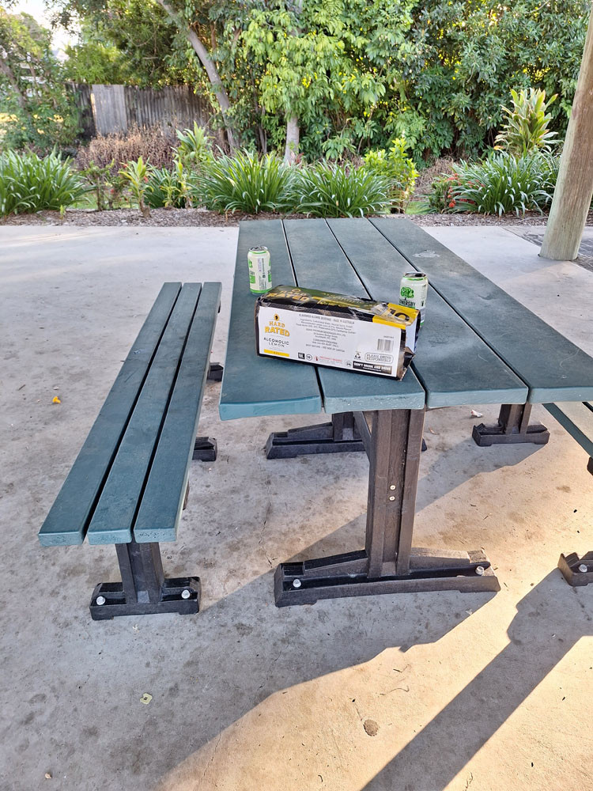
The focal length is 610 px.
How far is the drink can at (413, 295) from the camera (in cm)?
183.4
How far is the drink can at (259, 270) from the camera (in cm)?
214.6
